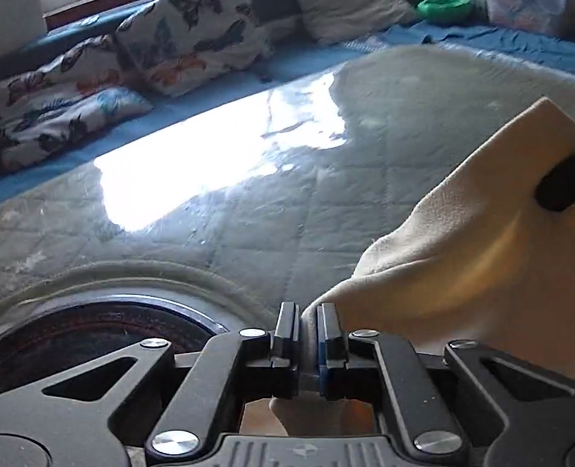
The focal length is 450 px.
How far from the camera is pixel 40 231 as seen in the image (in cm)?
34.9

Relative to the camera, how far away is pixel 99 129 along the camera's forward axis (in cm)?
140.5

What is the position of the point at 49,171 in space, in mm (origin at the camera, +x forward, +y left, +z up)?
(1221, 722, 179)

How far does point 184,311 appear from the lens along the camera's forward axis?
0.828 ft

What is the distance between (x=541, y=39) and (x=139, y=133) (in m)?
1.623

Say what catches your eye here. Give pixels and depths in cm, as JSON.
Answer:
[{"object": "quilted table", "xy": [214, 215], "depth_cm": 32.5}]

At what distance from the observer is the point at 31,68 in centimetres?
146.4

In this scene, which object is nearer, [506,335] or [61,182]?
[506,335]

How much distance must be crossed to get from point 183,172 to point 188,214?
7.2cm

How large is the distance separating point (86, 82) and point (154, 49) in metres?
0.309

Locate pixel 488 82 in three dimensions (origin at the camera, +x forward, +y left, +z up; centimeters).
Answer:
(46.2, -23.2, 17.2)

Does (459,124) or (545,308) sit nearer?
(545,308)

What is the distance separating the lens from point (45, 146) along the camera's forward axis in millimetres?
1304

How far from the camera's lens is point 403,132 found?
38.7 centimetres

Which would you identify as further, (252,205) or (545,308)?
(252,205)

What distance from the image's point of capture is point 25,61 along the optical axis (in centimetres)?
144.3

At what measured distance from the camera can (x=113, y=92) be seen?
1502mm

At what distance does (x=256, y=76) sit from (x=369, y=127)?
1.360 metres
